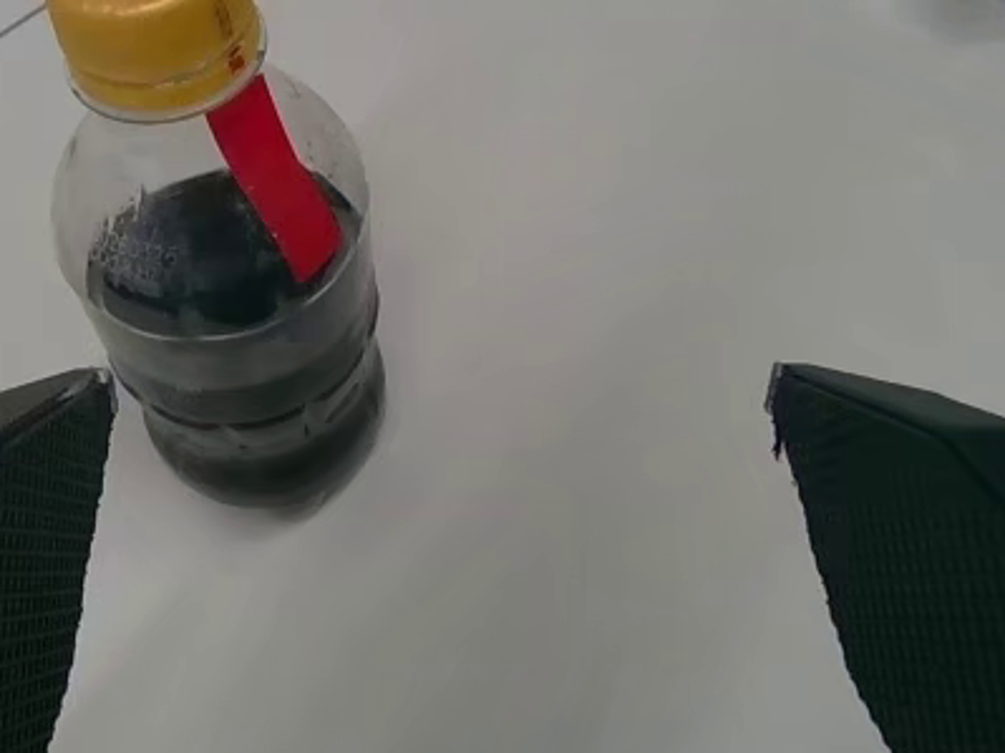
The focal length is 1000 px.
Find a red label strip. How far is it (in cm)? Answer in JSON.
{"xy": [283, 195], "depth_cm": 15.7}
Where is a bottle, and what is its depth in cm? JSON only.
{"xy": [210, 200], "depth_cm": 15.6}
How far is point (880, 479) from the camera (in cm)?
8.3
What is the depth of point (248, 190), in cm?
15.5
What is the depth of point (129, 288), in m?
0.17
